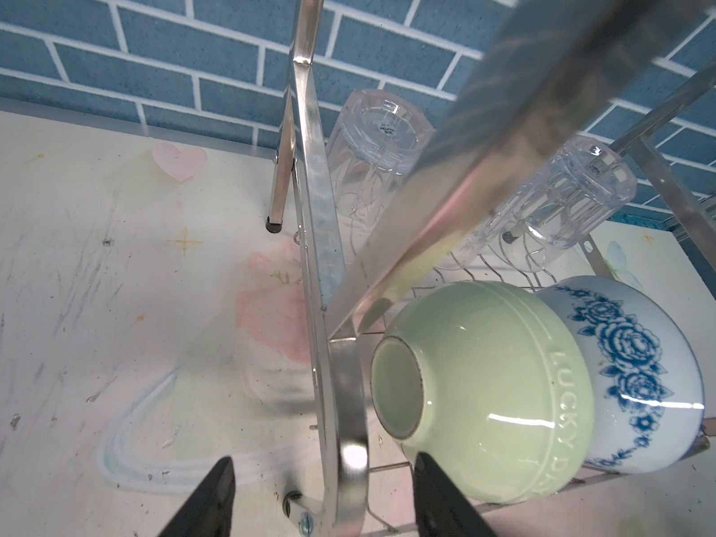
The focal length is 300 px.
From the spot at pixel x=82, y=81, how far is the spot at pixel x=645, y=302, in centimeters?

It's about 49.1 cm.

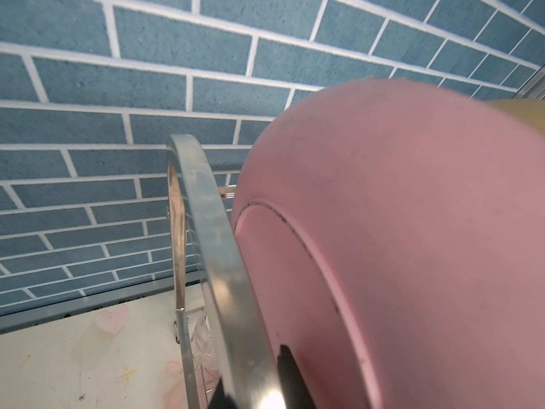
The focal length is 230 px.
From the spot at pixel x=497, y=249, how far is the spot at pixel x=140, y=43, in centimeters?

It's about 25.9 cm.

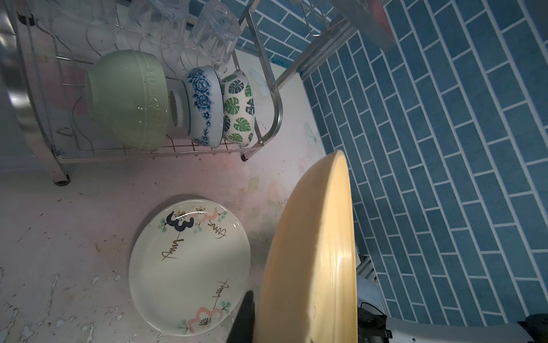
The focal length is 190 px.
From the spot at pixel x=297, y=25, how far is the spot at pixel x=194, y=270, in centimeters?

It's about 68.8 cm.

